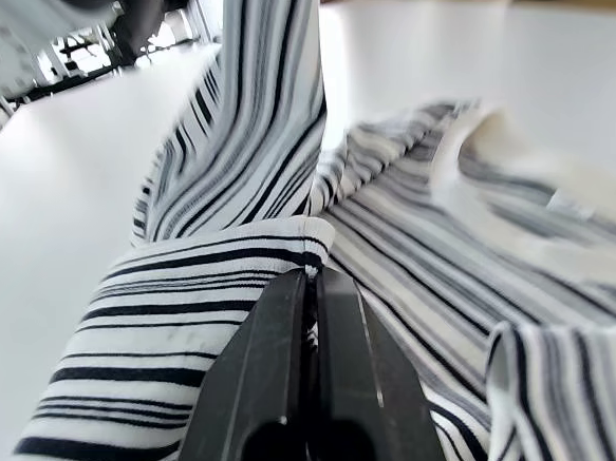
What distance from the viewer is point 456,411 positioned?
9.6 cm

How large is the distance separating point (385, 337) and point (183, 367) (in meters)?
0.054

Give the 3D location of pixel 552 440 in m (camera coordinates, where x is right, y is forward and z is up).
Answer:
(0.069, 0.083, -0.059)

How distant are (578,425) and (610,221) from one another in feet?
0.316

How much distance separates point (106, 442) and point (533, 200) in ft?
0.626

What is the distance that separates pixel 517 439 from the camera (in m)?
0.086

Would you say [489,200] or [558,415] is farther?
[489,200]

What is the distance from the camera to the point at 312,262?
0.097 m

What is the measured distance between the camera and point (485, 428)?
92 millimetres

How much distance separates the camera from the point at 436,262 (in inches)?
5.58

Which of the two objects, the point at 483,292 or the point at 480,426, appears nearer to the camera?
the point at 480,426

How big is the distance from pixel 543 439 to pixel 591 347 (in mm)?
37

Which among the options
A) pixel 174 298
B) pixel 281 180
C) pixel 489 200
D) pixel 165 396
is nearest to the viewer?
pixel 165 396

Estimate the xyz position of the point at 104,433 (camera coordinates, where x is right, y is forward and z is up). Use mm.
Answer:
(-49, 74, -48)

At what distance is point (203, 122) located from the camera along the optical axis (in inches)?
5.36

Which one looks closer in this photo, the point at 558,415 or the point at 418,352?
the point at 558,415

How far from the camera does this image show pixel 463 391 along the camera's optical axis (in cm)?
10.1

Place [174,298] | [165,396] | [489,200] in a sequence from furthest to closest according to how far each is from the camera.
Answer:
[489,200] > [174,298] > [165,396]

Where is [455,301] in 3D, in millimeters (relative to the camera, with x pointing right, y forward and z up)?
(60, 126, -29)

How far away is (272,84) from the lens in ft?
0.396

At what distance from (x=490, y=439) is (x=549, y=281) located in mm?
68

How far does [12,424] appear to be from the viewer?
4.70 inches
